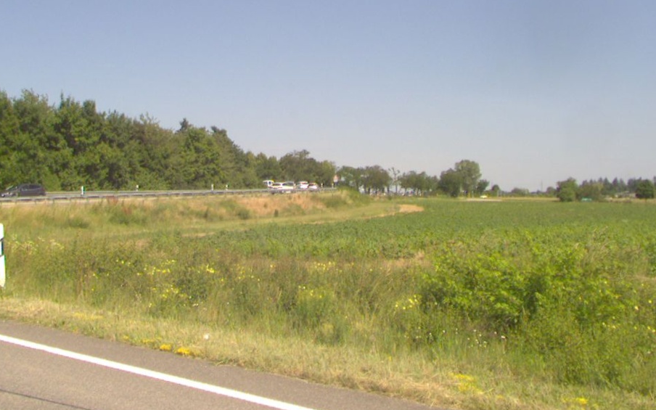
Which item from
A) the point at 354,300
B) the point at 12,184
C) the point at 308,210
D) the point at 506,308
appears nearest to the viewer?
the point at 506,308

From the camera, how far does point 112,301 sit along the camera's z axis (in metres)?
10.5

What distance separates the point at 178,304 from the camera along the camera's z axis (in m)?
10.3

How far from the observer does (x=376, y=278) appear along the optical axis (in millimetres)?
10366

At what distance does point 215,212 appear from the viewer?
62.3 meters

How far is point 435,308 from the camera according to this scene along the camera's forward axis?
9.31 m

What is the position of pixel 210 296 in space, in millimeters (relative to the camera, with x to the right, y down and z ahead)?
(-1811, 1336, 10765)

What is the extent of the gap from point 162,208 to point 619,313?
166 feet

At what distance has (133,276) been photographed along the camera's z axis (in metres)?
11.9

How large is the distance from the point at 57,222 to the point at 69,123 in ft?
102

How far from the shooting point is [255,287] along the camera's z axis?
9.82 metres

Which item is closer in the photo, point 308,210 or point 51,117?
point 51,117

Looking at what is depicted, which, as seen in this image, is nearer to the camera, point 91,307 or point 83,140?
point 91,307

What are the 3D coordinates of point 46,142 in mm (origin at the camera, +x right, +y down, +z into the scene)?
(-27776, -5885, 67095)

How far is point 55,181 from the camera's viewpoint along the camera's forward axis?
65.6 meters

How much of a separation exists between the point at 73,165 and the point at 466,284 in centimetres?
6381

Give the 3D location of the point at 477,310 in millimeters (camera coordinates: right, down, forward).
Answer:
(1716, 1180, 8704)

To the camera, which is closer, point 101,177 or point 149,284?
point 149,284

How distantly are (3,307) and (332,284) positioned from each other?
4.60 metres

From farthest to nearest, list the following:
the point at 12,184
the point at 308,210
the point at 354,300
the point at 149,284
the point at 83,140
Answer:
the point at 308,210 > the point at 83,140 > the point at 12,184 > the point at 149,284 > the point at 354,300

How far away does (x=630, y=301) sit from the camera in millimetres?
9247

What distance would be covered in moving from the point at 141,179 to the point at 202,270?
68.8m

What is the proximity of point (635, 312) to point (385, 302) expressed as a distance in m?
3.00
